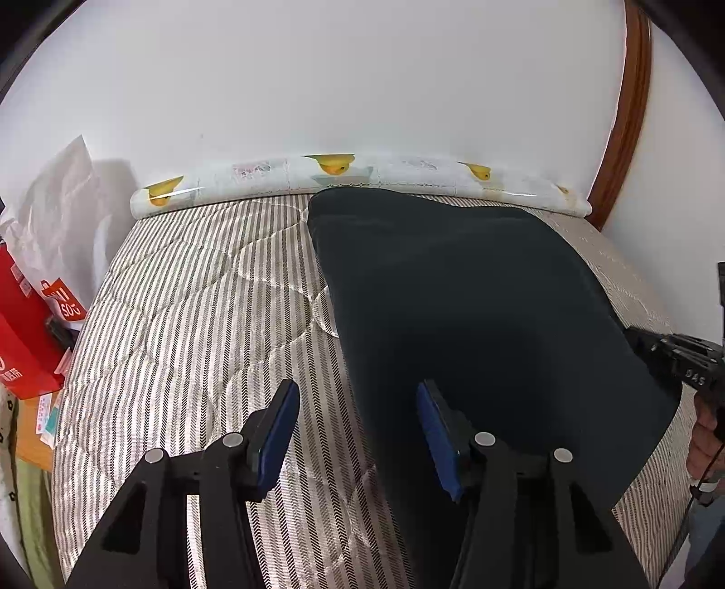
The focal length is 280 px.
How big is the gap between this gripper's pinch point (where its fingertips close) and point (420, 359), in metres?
0.035

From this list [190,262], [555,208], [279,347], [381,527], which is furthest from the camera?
[555,208]

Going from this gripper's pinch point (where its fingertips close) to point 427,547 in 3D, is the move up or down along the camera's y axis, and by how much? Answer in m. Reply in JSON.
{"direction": "down", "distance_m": 0.062}

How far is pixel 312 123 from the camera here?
31.3cm

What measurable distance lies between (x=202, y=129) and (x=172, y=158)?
0.063 metres

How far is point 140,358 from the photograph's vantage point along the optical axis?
0.170 metres

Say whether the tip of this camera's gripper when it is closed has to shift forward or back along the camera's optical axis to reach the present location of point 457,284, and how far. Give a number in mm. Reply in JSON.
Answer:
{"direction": "forward", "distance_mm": 41}

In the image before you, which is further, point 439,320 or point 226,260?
point 226,260

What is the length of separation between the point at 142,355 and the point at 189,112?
1.051 ft

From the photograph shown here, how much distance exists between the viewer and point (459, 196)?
1.259 feet

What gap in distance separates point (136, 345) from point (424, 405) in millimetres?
223

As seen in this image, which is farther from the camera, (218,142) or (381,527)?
(218,142)

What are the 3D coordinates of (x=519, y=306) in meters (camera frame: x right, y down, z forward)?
(0.106, -0.004, 0.163)

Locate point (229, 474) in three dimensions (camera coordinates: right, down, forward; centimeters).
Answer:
(-3.1, 3.8, 5.3)

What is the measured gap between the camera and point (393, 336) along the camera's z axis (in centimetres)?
14.9

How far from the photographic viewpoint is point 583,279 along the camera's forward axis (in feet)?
0.585

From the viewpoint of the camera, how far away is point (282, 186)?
12.74 inches

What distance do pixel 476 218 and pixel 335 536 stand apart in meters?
0.286

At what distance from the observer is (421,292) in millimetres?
166

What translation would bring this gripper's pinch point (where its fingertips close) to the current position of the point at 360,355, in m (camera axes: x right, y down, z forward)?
(0.001, -0.012, 0.015)

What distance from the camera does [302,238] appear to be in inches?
10.90

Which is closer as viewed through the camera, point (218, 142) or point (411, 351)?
point (411, 351)

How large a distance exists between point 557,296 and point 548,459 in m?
0.150

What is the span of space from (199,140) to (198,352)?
30.6 cm

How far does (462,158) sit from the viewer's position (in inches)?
15.18

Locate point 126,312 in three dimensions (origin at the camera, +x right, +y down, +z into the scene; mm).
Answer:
(-218, 0, 193)

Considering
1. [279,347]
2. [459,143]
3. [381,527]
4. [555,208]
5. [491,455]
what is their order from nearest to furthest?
[491,455]
[381,527]
[279,347]
[459,143]
[555,208]
